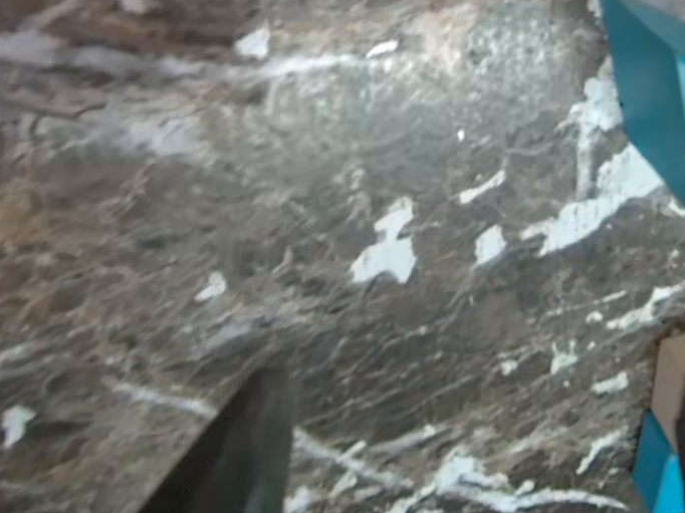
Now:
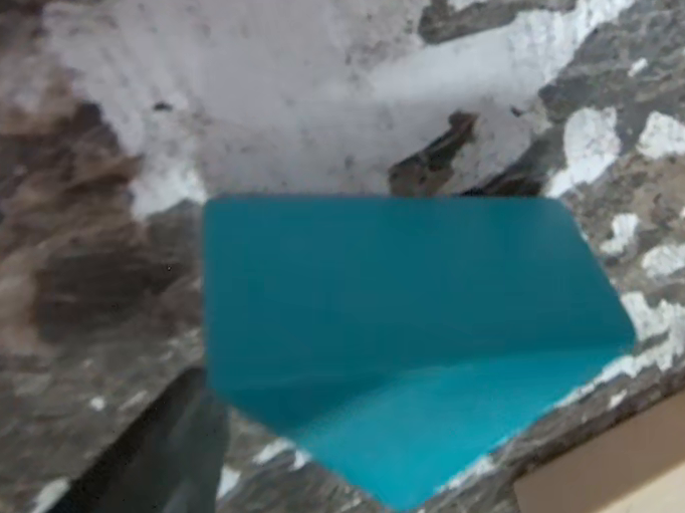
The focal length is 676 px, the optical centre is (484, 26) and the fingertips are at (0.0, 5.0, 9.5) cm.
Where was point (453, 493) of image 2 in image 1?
[617, 334]
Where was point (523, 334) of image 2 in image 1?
out of view
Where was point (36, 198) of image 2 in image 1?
out of view
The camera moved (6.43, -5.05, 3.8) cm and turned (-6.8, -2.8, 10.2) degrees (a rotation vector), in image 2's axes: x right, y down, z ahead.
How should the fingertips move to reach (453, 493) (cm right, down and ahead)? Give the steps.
In image 1: (617, 334)
Lens distortion: small
With the camera's turn undone = (617, 334) rotated by (6.8, 2.8, -10.2) degrees = (689, 215)
Parallax in y = 215 - 493 = -278 px
Pixels from centre = 215 - 26 = 189 px
Depth = (focal length * move down - pixels from centre * move ahead) / parallax = (676 * (-5.05) - 189 * 3.8) / (-278) = (-3413.8 - 718.2) / (-278) = -4132 / (-278) = 14.9 cm
Right of the camera: about -0.7 cm
Down from the camera: about 9.6 cm
Offset = (right, down, depth) - fingertips = (-0.7, 9.6, 14.9) - (0.0, 5.0, 9.5) = (-0.7, 4.6, 5.4) cm
Would closing now pinch that exact spot? no
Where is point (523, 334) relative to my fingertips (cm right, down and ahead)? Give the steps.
In image 1: out of view, so can't triangulate
Depth: about 8.7 cm
Right of the camera: about 0.5 cm
Down from the camera: about 3.7 cm
Offset = (right, down, depth) - fingertips = (0.5, 3.7, 8.7) - (0.0, 5.0, 9.5) = (0.5, -1.3, -0.8) cm
Would closing now pinch that exact spot? maybe
